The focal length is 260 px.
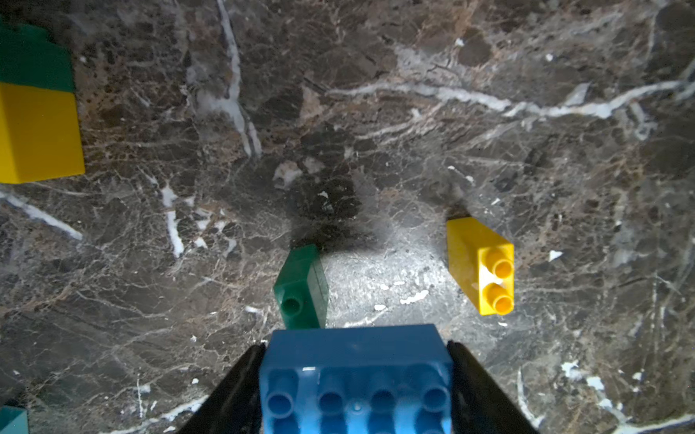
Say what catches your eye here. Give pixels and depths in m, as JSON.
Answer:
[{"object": "small yellow two-stud brick", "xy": [482, 265], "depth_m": 0.115}, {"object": "blue eight-stud lego brick", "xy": [358, 384], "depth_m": 0.082}, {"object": "dark green brick", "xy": [302, 287], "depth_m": 0.117}]

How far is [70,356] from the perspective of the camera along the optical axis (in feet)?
0.569

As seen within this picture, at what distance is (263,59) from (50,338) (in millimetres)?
210

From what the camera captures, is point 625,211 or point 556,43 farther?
point 625,211

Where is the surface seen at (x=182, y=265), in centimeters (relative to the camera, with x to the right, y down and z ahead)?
(-9.7, 2.7, 15.7)

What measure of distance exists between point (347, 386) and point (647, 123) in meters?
0.194

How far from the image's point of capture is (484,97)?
0.434 ft

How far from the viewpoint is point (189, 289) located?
0.161 meters

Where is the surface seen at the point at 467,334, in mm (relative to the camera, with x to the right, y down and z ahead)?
(77, 71, 171)

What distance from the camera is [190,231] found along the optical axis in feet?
0.496

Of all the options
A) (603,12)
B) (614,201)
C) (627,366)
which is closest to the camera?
(603,12)

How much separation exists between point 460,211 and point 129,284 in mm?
200

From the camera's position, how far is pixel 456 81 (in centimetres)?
13.0

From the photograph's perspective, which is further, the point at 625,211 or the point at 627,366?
the point at 627,366

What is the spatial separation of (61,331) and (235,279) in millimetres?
117

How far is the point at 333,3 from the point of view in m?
0.121

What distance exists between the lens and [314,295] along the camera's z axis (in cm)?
12.4

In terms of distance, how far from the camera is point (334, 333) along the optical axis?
95 millimetres
